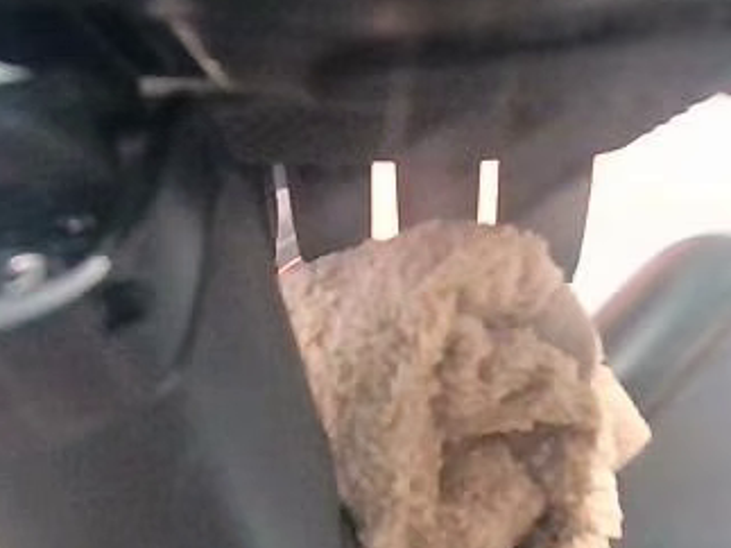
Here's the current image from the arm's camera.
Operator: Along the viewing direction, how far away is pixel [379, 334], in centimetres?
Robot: 8.1 centimetres
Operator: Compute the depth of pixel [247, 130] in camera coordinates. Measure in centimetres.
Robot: 6.3 centimetres
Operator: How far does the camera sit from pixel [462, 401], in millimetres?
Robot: 81 millimetres
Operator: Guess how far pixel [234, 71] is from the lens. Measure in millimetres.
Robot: 57 millimetres
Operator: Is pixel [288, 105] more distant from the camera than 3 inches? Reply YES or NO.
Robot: NO
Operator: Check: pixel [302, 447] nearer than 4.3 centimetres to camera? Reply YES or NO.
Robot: NO
